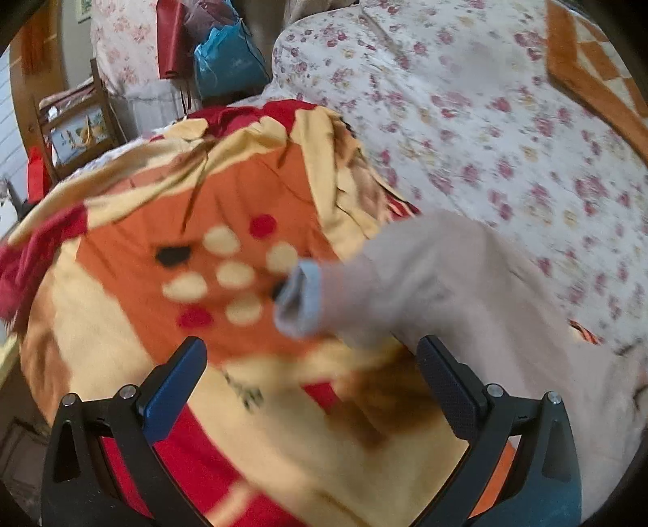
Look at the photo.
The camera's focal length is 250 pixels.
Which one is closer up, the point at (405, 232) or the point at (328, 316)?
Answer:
point at (328, 316)
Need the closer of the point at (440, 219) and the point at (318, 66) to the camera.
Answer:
point at (440, 219)
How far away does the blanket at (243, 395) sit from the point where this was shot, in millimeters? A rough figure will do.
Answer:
159
